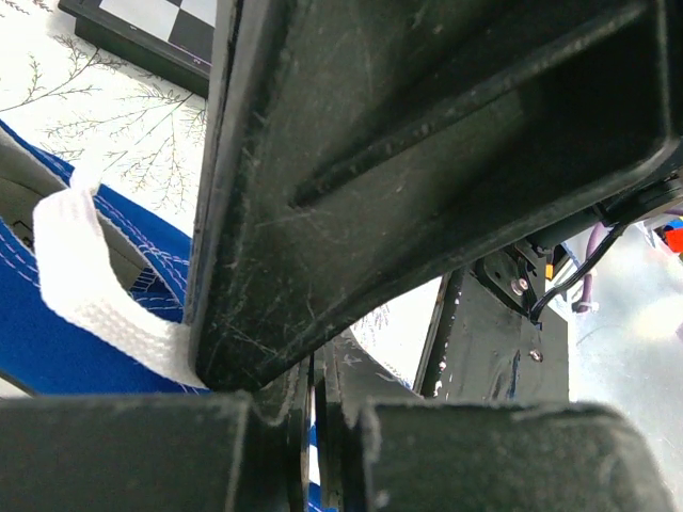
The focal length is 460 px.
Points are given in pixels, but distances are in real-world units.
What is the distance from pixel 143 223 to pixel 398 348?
0.172 meters

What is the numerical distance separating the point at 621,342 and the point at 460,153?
1.539ft

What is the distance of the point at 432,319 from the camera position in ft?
1.002

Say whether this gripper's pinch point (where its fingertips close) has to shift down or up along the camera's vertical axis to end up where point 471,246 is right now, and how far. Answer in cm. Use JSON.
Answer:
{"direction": "up", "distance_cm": 2.2}

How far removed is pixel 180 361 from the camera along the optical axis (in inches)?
2.84

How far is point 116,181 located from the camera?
21.6cm

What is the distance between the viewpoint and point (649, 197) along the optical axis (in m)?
0.325

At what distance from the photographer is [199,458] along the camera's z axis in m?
0.030

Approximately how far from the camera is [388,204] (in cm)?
6.9

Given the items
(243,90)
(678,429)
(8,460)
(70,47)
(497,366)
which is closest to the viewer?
(8,460)

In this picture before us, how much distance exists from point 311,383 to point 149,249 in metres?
0.081

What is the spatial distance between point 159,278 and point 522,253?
0.332 m

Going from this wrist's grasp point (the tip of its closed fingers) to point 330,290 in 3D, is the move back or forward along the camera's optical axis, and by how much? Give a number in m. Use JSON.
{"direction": "back", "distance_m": 0.076}

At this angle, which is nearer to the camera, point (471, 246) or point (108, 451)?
point (108, 451)

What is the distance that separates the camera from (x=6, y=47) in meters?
0.214

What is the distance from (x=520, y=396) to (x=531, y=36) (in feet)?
0.989

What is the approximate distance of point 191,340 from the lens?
0.070 meters

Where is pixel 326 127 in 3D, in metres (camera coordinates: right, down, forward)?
(-0.002, -0.016, 0.059)

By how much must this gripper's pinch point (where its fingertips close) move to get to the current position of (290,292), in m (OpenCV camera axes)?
(-0.001, -0.015, -0.079)

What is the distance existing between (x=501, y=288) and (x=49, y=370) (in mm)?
306

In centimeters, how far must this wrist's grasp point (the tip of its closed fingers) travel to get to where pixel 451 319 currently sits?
18.6

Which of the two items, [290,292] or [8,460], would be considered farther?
[290,292]

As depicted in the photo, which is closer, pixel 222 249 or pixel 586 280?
pixel 222 249

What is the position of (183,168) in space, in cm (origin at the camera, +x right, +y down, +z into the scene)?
(-8.5, -4.7, 24.3)

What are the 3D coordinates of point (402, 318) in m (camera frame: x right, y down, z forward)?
(0.038, 0.039, 0.289)

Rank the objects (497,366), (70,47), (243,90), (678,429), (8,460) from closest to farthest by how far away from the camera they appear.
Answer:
(8,460), (243,90), (70,47), (497,366), (678,429)

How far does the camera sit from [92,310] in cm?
6.6
